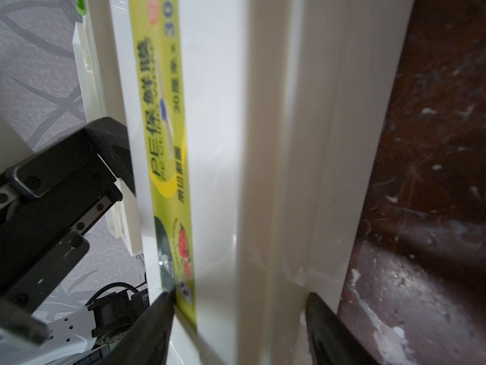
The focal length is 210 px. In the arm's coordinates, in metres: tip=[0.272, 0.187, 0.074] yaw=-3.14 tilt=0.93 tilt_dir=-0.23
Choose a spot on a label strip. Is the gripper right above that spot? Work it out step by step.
Label strip: at (167, 151)
Where the gripper would land: (238, 300)
Offset right in the image ≈ -0.007 m
Offset up in the image ≈ 0.066 m
Image right, in the arm's axes = (cos(yaw), sin(yaw)) = (cos(-3.14), sin(-3.14)) = (-1.000, -0.002)
Image up, in the arm's axes = (-sin(yaw), cos(yaw)) = (0.002, -1.000)
Move = offset right × image right + offset up × image up = -0.007 × (-1.000, -0.002) + 0.066 × (0.002, -1.000) = (0.007, -0.066) m
Target = tip + move = (0.272, 0.187) + (0.007, -0.066) = (0.279, 0.121) m
Distance to move = √(0.007² + (-0.066)²) = 0.066 m
Lined up (within 0.02 m)? 0.066 ≥ 0.02, so no
